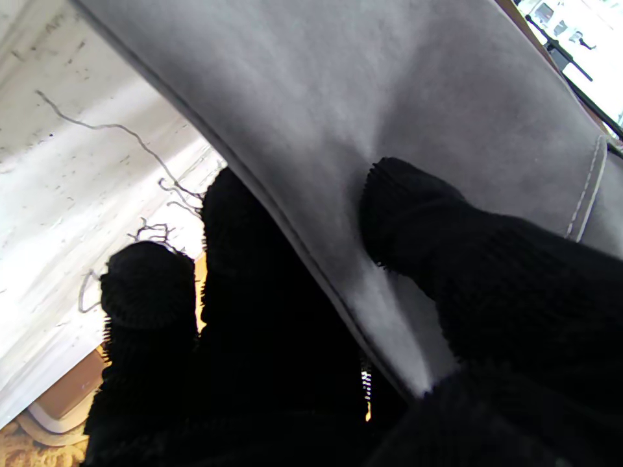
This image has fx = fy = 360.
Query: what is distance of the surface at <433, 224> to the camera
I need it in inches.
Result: The depth is 3.1in.
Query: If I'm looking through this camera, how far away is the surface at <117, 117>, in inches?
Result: The camera is 6.7in from the surface at <117, 117>.
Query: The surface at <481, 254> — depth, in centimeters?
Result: Approximately 6.5cm.
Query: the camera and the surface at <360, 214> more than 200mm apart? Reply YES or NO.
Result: NO
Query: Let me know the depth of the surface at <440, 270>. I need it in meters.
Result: About 0.072m.
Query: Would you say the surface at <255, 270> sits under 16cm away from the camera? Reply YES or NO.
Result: YES
